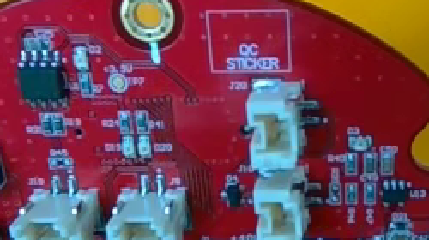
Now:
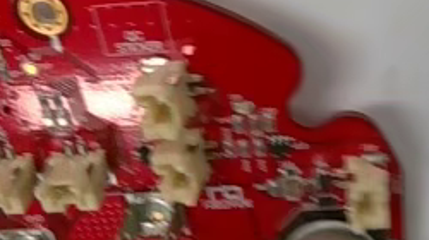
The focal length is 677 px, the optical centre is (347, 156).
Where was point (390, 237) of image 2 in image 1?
on the gripper
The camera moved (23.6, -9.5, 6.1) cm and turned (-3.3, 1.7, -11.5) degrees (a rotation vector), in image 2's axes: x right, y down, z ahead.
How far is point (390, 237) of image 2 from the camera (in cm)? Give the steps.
In image 1: it moves with the camera, so can't triangulate
Depth by eye ~ 10.8 cm
